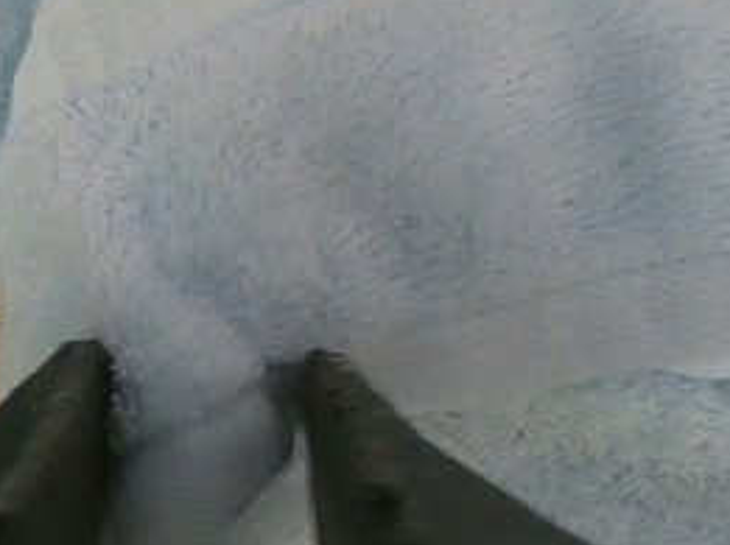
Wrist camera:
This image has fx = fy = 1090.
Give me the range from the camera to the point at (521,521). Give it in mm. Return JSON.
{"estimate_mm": 92}

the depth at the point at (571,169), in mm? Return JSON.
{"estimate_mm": 150}

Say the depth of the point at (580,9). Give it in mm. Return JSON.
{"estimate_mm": 151}

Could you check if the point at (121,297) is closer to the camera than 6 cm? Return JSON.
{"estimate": false}

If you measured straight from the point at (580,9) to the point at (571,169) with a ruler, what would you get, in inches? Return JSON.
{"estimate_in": 0.9}

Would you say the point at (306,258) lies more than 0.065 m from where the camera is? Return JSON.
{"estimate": true}

